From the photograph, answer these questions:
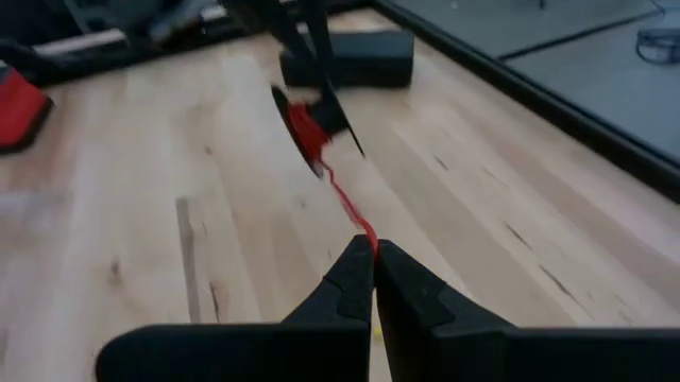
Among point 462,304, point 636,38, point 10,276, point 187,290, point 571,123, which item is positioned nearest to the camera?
point 462,304

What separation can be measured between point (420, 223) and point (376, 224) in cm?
3.4

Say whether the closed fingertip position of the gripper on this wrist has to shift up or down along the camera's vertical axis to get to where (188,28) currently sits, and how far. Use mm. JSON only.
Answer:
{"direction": "up", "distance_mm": 127}

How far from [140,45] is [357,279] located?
209mm

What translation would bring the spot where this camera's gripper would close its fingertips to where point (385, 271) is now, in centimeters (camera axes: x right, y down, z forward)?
(0.0, 0.1, -2.5)

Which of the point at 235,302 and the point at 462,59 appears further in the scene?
the point at 462,59

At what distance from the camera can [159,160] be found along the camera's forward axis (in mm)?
350

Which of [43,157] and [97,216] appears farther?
[43,157]

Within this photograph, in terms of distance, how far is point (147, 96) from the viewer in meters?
0.448

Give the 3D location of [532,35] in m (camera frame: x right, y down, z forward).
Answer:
(1.198, -0.989, 2.137)

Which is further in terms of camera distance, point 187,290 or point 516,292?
point 187,290

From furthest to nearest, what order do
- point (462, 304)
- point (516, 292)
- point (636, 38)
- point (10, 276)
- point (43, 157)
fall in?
point (636, 38)
point (43, 157)
point (10, 276)
point (516, 292)
point (462, 304)

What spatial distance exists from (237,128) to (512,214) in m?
0.285

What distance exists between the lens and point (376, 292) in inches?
3.65

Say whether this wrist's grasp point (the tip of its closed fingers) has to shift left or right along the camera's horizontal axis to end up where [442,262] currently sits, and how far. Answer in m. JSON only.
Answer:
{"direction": "right", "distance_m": 0.061}

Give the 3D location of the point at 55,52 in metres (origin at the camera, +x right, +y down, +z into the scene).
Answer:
(-0.464, -0.228, 0.552)

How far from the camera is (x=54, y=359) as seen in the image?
218 millimetres

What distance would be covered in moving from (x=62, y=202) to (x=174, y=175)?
0.104 meters

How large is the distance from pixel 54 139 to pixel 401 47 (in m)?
0.415

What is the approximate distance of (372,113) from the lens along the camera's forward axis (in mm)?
377

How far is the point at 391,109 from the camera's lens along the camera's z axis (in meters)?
0.379

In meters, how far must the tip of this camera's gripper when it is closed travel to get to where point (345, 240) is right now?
0.155

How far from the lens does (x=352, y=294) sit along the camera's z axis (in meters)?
0.068

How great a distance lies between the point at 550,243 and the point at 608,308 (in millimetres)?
52

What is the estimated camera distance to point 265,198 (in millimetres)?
301

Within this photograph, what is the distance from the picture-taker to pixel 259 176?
0.321 meters

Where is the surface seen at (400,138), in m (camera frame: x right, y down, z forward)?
(0.058, -0.054, 0.343)
